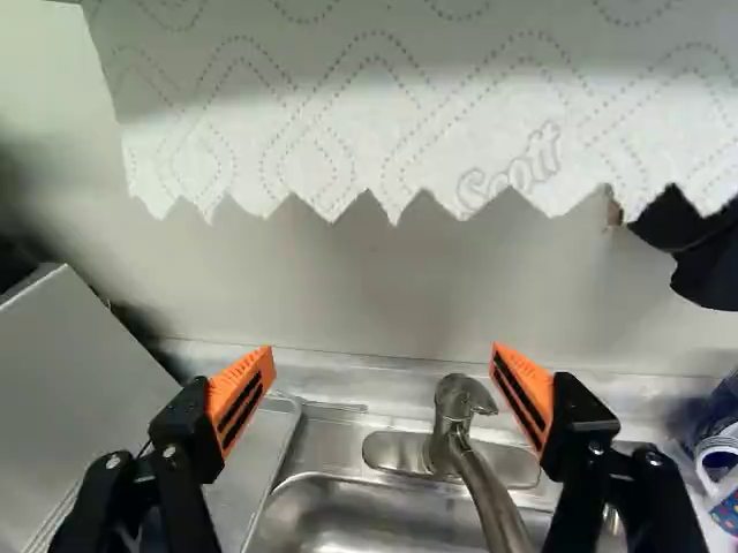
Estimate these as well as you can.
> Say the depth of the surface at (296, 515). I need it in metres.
0.464 m.
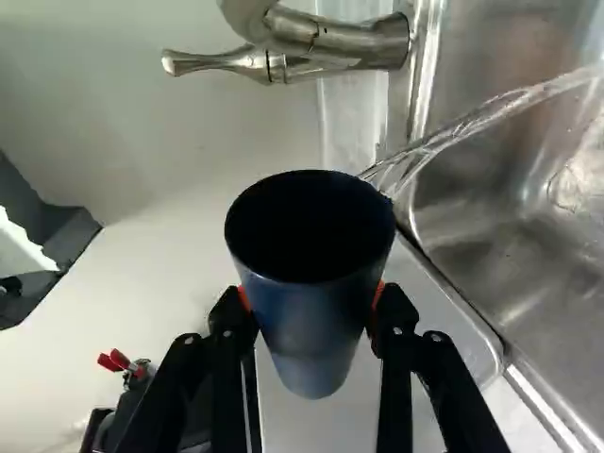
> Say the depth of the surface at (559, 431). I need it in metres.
0.203 m.
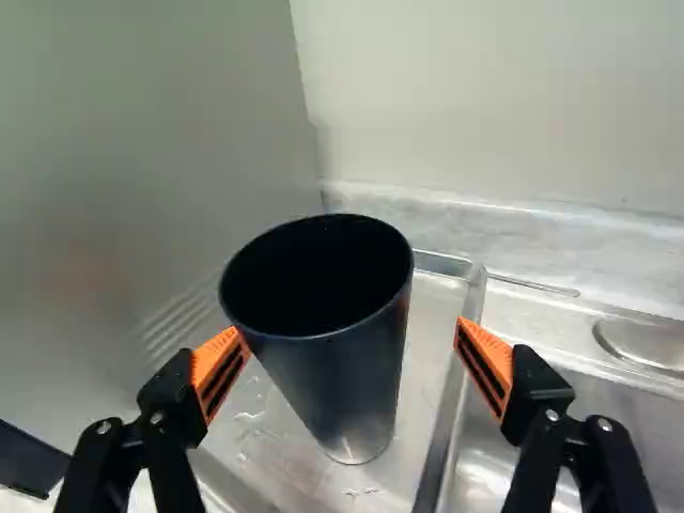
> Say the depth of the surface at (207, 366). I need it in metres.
0.128 m.
